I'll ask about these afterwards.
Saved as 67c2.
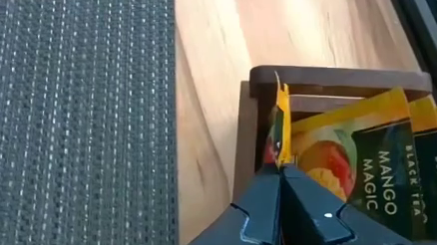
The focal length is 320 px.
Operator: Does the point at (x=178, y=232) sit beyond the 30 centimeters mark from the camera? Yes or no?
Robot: no
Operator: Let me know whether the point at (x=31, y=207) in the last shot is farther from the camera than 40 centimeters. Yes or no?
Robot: no
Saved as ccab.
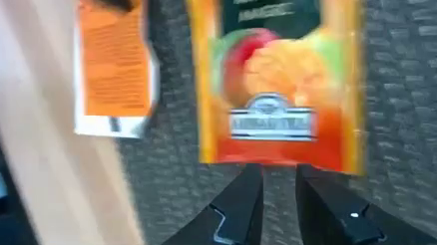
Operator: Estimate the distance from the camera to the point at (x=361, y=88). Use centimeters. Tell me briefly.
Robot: Maybe 10.5 centimeters.
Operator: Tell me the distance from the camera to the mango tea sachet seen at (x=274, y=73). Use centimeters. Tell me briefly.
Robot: Close to 11.4 centimeters.
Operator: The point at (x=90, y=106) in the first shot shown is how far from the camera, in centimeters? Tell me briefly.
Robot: Around 19.4 centimeters.
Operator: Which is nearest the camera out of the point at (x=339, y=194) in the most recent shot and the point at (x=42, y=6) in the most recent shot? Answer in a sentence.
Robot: The point at (x=339, y=194) in the most recent shot is closer.
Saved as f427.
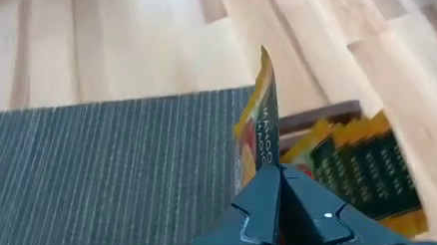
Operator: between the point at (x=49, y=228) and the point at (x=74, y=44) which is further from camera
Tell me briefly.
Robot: The point at (x=74, y=44), I'd say.
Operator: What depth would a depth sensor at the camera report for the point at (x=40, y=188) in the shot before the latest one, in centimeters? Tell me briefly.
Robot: The depth is 22.8 centimeters.
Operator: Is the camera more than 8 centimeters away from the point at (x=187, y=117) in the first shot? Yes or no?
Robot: yes
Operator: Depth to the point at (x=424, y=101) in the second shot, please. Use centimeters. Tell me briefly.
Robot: Roughly 9.6 centimeters.
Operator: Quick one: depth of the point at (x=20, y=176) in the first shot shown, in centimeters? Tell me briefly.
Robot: 18.7 centimeters from the camera.
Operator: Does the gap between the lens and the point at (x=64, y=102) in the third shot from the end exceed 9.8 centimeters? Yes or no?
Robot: yes
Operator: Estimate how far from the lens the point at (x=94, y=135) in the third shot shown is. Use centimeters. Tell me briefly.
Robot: It's 30.7 centimeters away.
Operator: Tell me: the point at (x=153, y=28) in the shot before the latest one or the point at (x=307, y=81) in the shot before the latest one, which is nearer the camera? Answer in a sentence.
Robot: The point at (x=307, y=81) in the shot before the latest one is closer.
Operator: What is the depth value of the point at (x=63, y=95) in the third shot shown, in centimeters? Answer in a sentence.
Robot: The camera is 34.0 centimeters from the point at (x=63, y=95) in the third shot shown.
